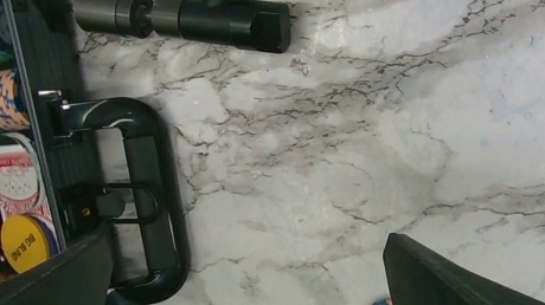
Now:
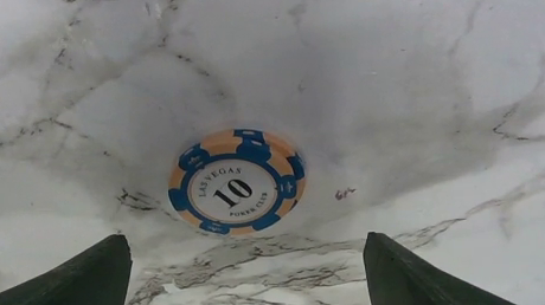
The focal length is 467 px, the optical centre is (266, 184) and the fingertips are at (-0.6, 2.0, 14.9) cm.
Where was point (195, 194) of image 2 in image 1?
out of view
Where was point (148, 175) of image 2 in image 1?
out of view
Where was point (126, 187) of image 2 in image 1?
out of view
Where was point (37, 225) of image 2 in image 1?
out of view
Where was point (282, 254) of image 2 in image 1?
out of view
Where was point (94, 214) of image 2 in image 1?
out of view
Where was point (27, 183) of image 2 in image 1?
[291, 290]
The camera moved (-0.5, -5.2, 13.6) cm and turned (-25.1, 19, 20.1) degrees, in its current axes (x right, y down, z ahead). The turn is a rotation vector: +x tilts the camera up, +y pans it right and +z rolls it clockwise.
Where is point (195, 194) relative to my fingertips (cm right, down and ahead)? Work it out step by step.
Same point in image 1: out of view, so can't triangulate
Depth by eye ≈ 15.1 cm
Right of the camera = (x − centre x) × depth ÷ focal length = (195 − 266) × 15.1 ÷ 467 = -2.3 cm
Down from the camera = (y − centre y) × depth ÷ focal length = (194 − 184) × 15.1 ÷ 467 = 0.3 cm
From the fingertips = (right, down, depth) − fingertips = (-2.3, 0.3, 15.1) − (-0.6, 2.0, 14.9) = (-1.7, -1.7, 0.2) cm
Would closing now pinch that exact spot? maybe
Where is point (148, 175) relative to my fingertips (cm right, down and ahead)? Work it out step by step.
Same point in image 1: out of view, so can't triangulate
Depth by eye ≈ 14.8 cm
Right of the camera = (x − centre x) × depth ÷ focal length = (148 − 266) × 14.8 ÷ 467 = -3.7 cm
Down from the camera = (y − centre y) × depth ÷ focal length = (175 − 184) × 14.8 ÷ 467 = -0.3 cm
From the fingertips = (right, down, depth) − fingertips = (-3.7, -0.3, 14.8) − (-0.6, 2.0, 14.9) = (-3.1, -2.3, -0.1) cm
Would closing now pinch that exact spot? no
